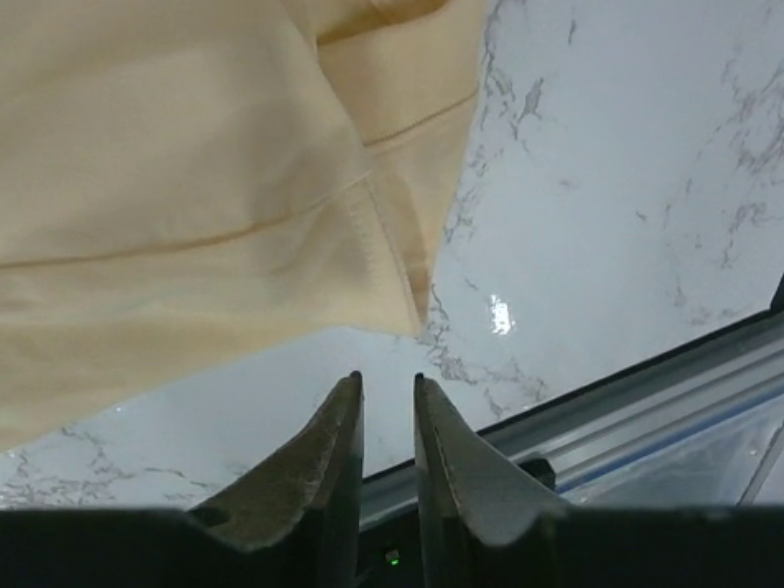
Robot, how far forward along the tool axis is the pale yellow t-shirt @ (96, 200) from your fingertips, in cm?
3.0 centimeters.
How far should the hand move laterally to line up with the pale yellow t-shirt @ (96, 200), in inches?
2.5 inches left.
